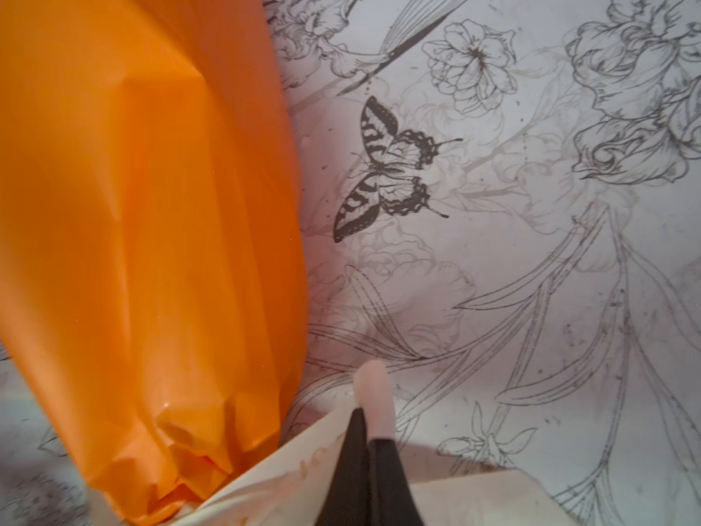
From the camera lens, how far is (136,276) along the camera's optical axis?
0.110 m

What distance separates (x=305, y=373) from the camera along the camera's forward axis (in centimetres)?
16.6

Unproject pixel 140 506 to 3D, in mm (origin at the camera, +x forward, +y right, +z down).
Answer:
(145, -96, 105)

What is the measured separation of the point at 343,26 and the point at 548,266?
19.8cm

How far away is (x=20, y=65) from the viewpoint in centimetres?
9.3

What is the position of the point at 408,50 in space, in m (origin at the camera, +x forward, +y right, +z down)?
(0.189, 0.039, -0.131)

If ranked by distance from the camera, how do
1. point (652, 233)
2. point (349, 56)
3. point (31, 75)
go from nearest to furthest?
point (31, 75)
point (652, 233)
point (349, 56)

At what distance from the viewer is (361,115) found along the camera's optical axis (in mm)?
188

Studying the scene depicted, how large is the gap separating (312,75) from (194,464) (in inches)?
8.48

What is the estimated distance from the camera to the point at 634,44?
0.517 feet

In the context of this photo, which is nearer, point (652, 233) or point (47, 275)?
point (47, 275)

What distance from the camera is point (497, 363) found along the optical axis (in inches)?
5.70

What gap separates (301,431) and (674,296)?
0.637 feet

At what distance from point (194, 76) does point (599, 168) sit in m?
0.192

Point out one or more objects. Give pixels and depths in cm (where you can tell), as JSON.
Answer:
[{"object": "bright orange paper", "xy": [136, 227], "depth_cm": 10.7}, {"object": "cream lettered ribbon", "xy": [281, 469]}]

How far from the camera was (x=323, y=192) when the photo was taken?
0.184 m

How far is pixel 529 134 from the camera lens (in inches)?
6.37

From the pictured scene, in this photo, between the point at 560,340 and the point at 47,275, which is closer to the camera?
the point at 47,275
